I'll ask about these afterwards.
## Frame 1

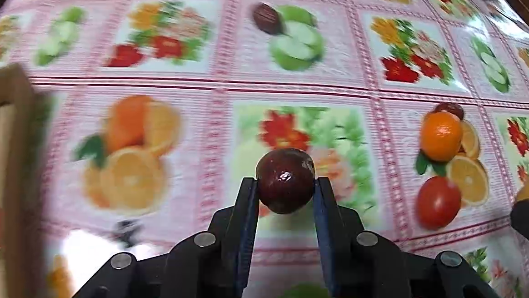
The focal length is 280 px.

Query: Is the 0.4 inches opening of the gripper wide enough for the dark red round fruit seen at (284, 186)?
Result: No.
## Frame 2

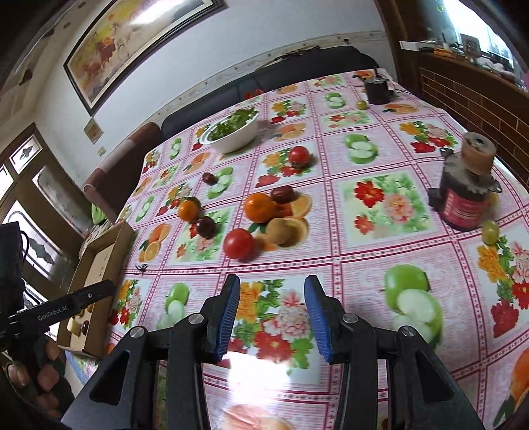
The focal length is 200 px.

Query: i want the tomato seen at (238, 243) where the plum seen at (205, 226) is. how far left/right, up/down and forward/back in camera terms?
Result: Left: 2.1 inches, then up: 0.7 inches, then forward: 2.1 inches.
